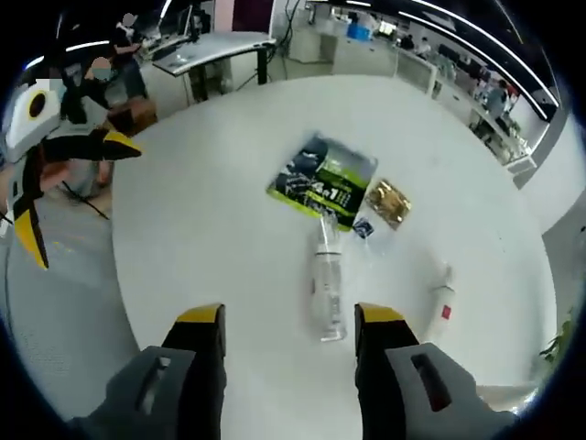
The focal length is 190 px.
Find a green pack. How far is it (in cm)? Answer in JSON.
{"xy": [322, 182], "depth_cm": 25.8}
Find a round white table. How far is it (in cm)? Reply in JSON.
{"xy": [211, 210], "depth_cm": 23.0}
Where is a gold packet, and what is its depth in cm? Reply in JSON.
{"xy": [388, 203], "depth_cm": 25.0}
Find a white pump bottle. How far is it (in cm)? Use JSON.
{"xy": [441, 298], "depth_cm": 16.1}
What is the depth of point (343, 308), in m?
0.181
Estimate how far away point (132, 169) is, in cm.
26.6
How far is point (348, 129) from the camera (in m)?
0.334
